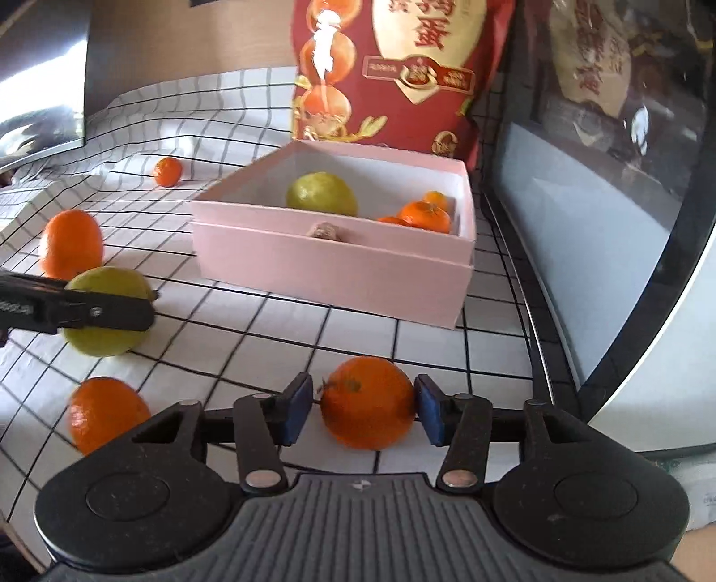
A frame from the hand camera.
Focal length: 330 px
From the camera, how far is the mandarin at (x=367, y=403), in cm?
11.7
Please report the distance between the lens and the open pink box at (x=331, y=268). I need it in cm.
21.2
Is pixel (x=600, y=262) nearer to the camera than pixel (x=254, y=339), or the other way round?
pixel (x=600, y=262)
